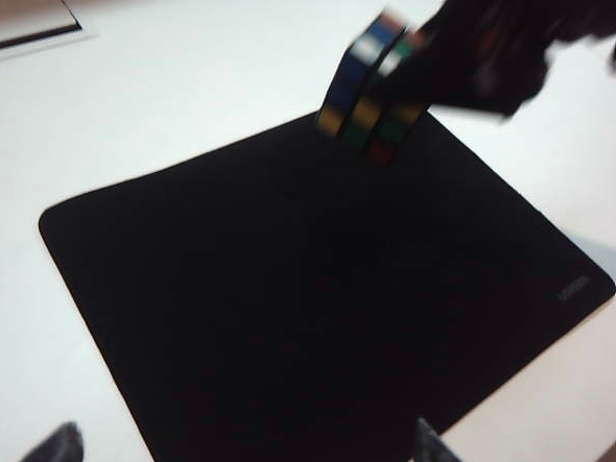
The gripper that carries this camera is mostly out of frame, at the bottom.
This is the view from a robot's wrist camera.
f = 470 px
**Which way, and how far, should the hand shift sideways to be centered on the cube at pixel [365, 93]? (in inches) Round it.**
right 2

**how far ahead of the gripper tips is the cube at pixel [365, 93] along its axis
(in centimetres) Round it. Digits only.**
22

